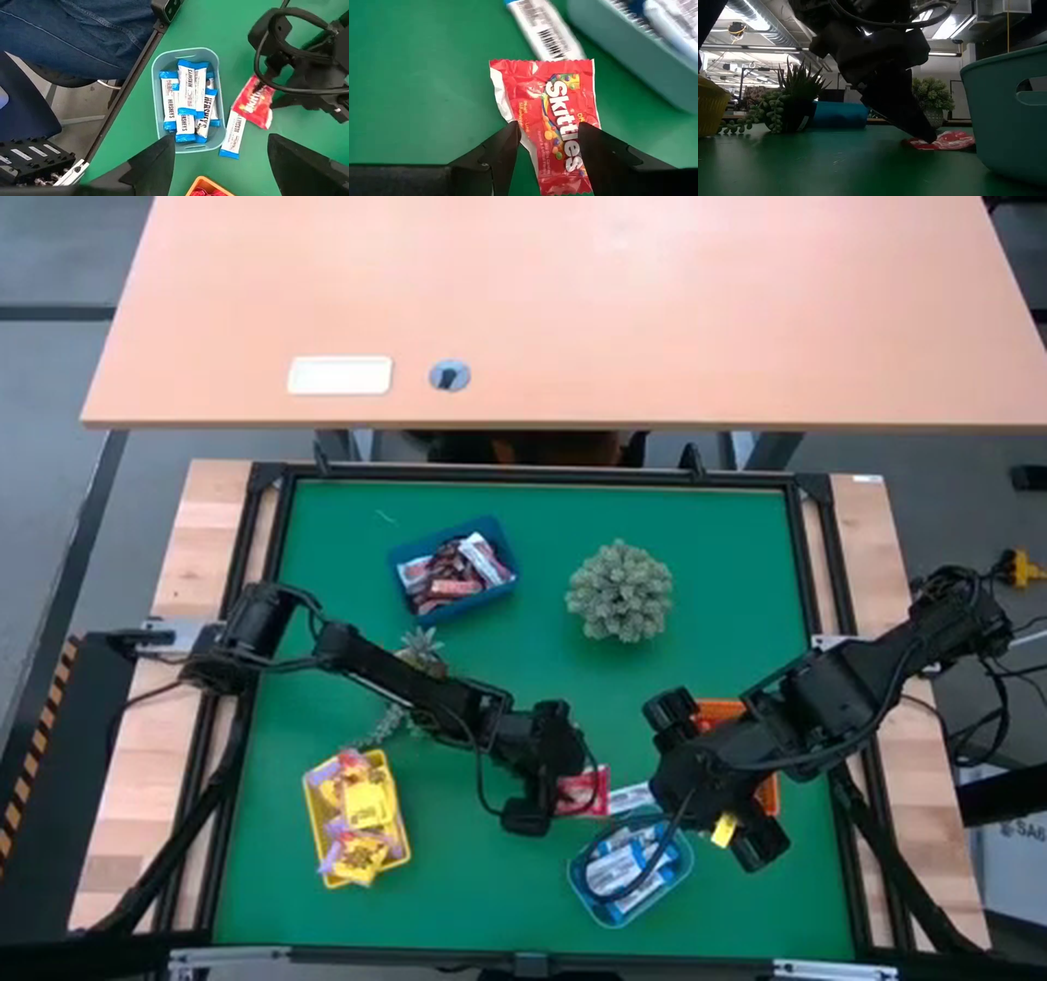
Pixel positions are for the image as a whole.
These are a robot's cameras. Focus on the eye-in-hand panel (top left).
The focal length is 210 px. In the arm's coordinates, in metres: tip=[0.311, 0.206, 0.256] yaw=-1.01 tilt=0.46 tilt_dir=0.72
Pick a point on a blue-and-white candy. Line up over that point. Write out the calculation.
Blue-and-white candy: at (232, 133)
Going straight down, the gripper lands at: (217, 137)
Gap right in the picture ≈ 0.025 m
Gap up in the picture ≈ 0.007 m
Picture right, in the arm's axes = (cos(yaw), sin(yaw)) = (cos(-1.01), sin(-1.01)) = (0.532, -0.847)
Picture up, in the arm's axes = (-sin(yaw), cos(yaw)) = (0.847, 0.532)
Move = gap right × picture right + gap up × picture up = 0.025 × (0.532, -0.847) + 0.007 × (0.847, 0.532) = (0.019, -0.017) m
Target = tip + move = (0.311, 0.206) + (0.019, -0.017) = (0.330, 0.189) m
Distance to move = √(0.019² + (-0.017)²) = 0.025 m
Lined up before the move (within 0.02 m)? 0.025 ≥ 0.02, so no
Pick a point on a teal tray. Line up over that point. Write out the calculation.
Teal tray: at (186, 51)
Going straight down, the gripper lands at: (217, 137)
Gap right in the picture ≈ -0.047 m
Gap up in the picture ≈ 0.131 m
Picture right, in the arm's axes = (cos(yaw), sin(yaw)) = (cos(-1.01), sin(-1.01)) = (0.532, -0.847)
Picture up, in the arm's axes = (-sin(yaw), cos(yaw)) = (0.847, 0.532)
Move = gap right × picture right + gap up × picture up = -0.047 × (0.532, -0.847) + 0.131 × (0.847, 0.532) = (0.086, 0.110) m
Target = tip + move = (0.311, 0.206) + (0.086, 0.110) = (0.397, 0.316) m
Distance to move = √(0.086² + 0.110²) = 0.140 m
Lined up before the move (within 0.02 m)? 0.140 ≥ 0.02, so no
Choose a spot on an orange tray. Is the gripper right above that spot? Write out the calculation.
Orange tray: at (204, 188)
Going straight down, the gripper lands at: (217, 137)
Gap right in the picture ≈ -0.021 m
Gap up in the picture ≈ -0.086 m
Picture right, in the arm's axes = (cos(yaw), sin(yaw)) = (cos(-1.01), sin(-1.01)) = (0.532, -0.847)
Picture up, in the arm's axes = (-sin(yaw), cos(yaw)) = (0.847, 0.532)
Move = gap right × picture right + gap up × picture up = -0.021 × (0.532, -0.847) + (-0.086) × (0.847, 0.532) = (-0.084, -0.028) m
Target = tip + move = (0.311, 0.206) + (-0.084, -0.028) = (0.227, 0.178) m
Distance to move = √((-0.084)² + (-0.028)²) = 0.089 m
Lined up (within 0.02 m)? 0.089 ≥ 0.02, so no
